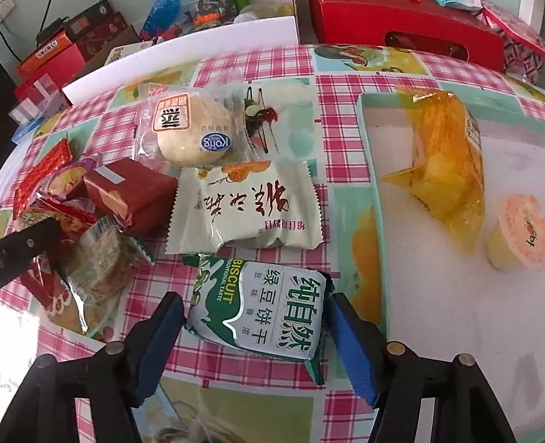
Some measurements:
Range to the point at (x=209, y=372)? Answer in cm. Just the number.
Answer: 11.9
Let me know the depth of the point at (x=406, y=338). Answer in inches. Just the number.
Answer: 4.4
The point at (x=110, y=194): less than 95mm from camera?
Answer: no
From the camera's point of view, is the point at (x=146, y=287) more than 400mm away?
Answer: no
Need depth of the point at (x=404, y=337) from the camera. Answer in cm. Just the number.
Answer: 11.2
